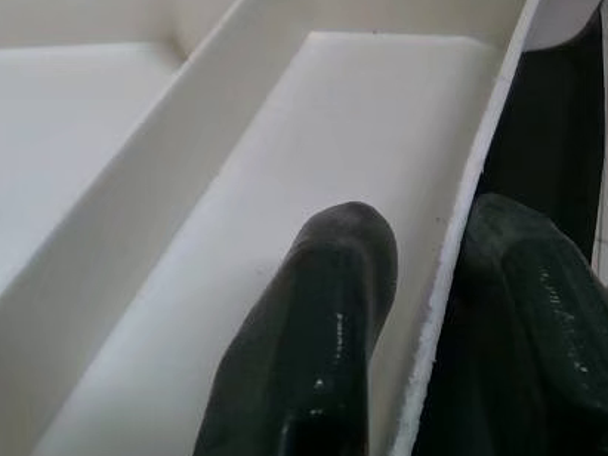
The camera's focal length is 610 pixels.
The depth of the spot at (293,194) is 5.6 in.
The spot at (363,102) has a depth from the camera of 6.4 in.
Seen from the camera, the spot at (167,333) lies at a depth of 4.9 in.
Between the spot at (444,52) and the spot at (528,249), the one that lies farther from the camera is the spot at (444,52).
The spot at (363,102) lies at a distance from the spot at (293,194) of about 1.5 in.
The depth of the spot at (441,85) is 6.4 in.
